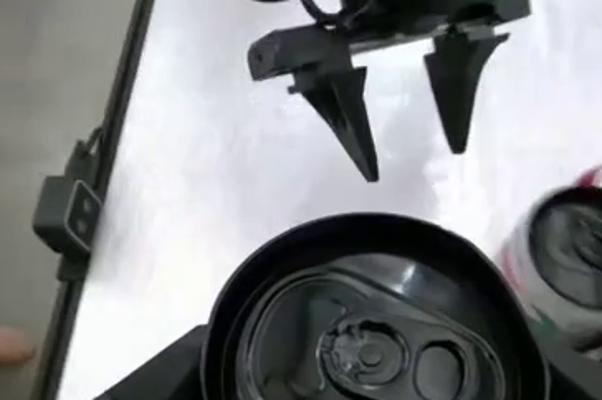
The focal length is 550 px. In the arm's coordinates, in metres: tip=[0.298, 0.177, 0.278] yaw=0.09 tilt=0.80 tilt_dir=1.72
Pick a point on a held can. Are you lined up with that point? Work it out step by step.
Held can: at (364, 367)
Spot straight below the gripper: (364, 363)
Gap right in the image ≈ -0.001 m
Gap up in the image ≈ -0.006 m
Image right, in the arm's axes = (cos(yaw), sin(yaw)) = (cos(0.09), sin(0.09)) = (0.996, 0.090)
Image up, in the arm's axes = (-sin(yaw), cos(yaw)) = (-0.090, 0.996)
Move = gap right · image right + gap up · image up = -0.001 · (0.996, 0.090) + (-0.006) · (-0.090, 0.996) = (0.000, -0.006) m
Target = tip + move = (0.298, 0.177) + (0.000, -0.006) = (0.298, 0.171) m
Length of the move = √(0.000² + (-0.006)²) = 0.006 m
Lined up (within 0.02 m)? 0.006 < 0.02, so yes
